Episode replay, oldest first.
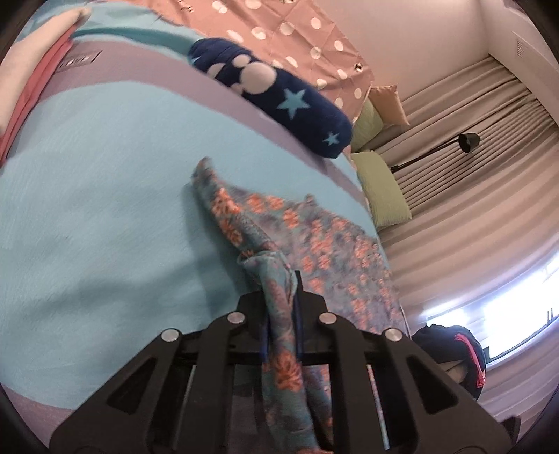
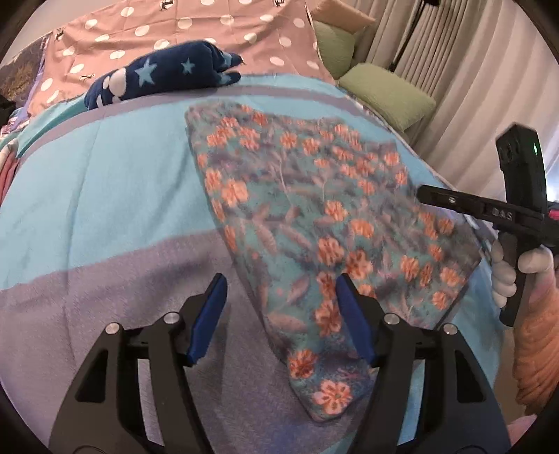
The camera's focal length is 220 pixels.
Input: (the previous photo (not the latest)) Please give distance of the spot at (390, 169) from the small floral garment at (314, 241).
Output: 1487 mm or so.
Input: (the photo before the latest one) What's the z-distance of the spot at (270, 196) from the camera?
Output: The camera is 201 mm from the spot at (270, 196).
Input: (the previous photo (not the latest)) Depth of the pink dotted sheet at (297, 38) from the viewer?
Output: I'd say 711 mm.
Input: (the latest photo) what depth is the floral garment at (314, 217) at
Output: The depth is 146 mm.
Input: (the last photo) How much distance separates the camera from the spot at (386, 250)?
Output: I'd say 143 mm.
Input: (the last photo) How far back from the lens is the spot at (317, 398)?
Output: The camera is 82 mm from the spot at (317, 398).
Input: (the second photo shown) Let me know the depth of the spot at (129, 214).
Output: Approximately 139 mm.
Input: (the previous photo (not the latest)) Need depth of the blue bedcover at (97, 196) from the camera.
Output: I'd say 90 mm.
